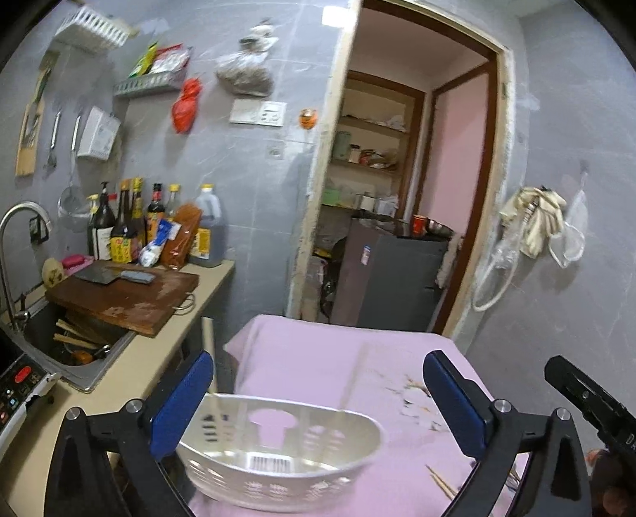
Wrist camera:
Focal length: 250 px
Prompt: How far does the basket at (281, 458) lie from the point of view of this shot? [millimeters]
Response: Looks like 225 millimeters.

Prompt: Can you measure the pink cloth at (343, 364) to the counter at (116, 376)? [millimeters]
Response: The distance is about 401 millimeters.

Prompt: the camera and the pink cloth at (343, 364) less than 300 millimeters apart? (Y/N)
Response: N.

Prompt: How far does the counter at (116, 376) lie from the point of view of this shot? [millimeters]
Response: About 268 millimeters.

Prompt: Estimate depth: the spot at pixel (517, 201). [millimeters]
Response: I'd say 722 millimeters.

